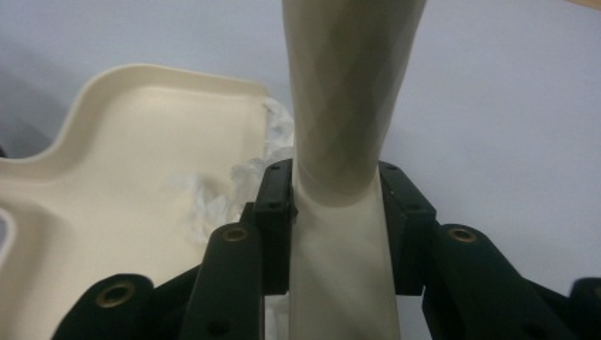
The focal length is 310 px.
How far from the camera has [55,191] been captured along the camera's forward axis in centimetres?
16.0

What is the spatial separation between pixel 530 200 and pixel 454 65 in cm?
10.8

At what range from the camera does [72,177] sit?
163 mm

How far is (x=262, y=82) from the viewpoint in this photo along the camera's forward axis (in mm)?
217

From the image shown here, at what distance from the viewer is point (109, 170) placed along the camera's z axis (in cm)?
17.3

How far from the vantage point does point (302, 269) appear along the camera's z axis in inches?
3.02

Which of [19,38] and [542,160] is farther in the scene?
[19,38]

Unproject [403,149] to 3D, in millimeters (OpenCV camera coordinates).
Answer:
(65, -13, 193)

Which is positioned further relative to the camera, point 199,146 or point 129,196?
point 199,146

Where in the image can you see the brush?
(347, 106)

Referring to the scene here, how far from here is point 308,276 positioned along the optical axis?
2.97 inches

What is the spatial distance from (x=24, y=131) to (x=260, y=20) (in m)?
0.181

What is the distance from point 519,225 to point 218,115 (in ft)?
0.628

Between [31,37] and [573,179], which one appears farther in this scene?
[31,37]

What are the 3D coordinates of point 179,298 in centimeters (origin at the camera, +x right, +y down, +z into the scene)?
(-2.6, 2.8, 6.6)

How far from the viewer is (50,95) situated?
0.692ft

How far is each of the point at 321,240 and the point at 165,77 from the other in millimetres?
171

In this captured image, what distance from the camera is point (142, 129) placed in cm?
19.2
